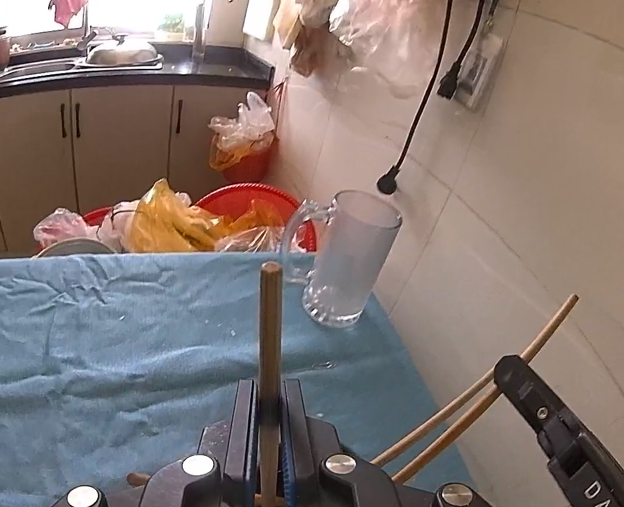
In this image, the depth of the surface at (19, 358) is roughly 0.289 metres.
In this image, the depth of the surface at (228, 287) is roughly 0.463 metres.
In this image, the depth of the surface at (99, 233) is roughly 0.723 metres.
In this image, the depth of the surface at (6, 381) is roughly 0.263 metres.
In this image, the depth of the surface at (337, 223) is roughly 0.402 metres.
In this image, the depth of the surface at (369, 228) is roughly 0.386 metres.
